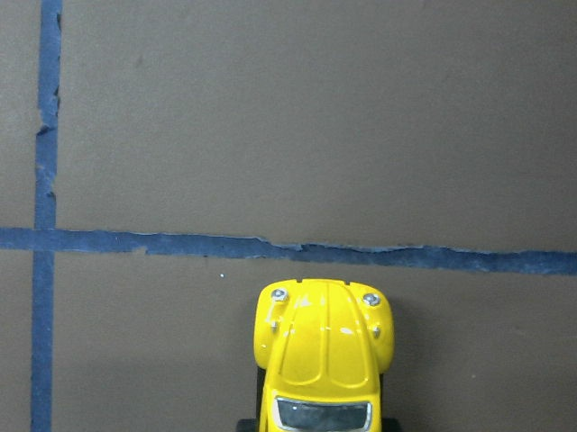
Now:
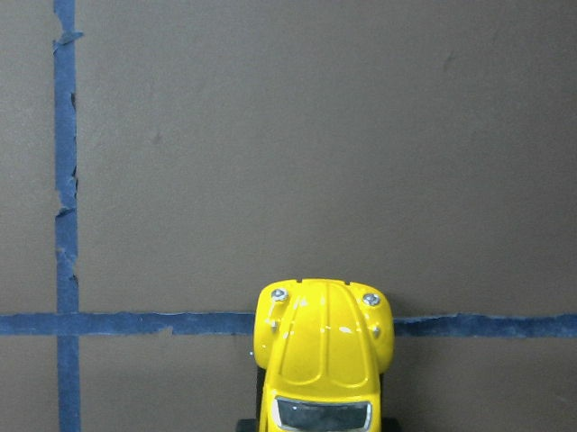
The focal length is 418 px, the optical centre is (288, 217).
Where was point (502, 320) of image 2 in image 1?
[463, 253]
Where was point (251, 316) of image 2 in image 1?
[223, 239]
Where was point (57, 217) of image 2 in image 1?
[38, 135]
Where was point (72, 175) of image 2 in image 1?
[54, 94]
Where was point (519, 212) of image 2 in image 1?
[486, 150]
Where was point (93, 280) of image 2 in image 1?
[70, 198]
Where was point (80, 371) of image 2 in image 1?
[54, 286]
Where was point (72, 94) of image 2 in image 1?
[58, 14]
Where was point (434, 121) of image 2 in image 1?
[410, 58]
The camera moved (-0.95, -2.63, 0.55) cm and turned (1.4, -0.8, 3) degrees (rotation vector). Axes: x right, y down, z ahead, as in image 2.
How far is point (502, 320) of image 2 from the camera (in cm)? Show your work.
Match in image 1: (463, 253)
Lens distortion: small
With the camera's turn undone = (463, 253) rotated by (-1.4, 0.8, -3) degrees = (472, 254)
Shift in y = 254 - 320 = -66 px
Pixels from centre = 254 - 217 = 37 px
Depth = (focal length × move down - pixels from centre × move ahead) / shift = (418 × (-2.63) - 37 × 0.55) / (-66) = (-1099.34 - 20.35) / (-66) = -1119.69 / (-66) = 17.0 cm
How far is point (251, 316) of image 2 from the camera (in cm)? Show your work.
Match in image 1: (223, 239)
Lens distortion: small
With the camera's turn undone = (223, 239) rotated by (-1.4, 0.8, -3) degrees = (230, 252)
Shift in y = 252 - 316 = -64 px
Pixels from centre = 252 - 217 = 35 px
Depth = (focal length × move down - pixels from centre × move ahead) / shift = (418 × (-2.63) - 35 × 0.55) / (-64) = (-1099.34 - 19.25) / (-64) = -1118.59 / (-64) = 17.5 cm
